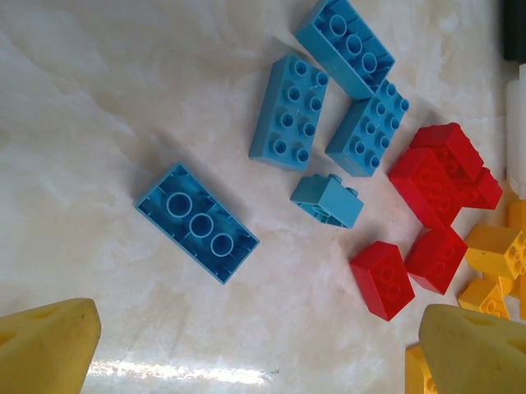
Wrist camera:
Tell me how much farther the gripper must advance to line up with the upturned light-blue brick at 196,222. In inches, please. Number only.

3.2

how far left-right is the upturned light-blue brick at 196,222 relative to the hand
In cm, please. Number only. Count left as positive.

+3.4

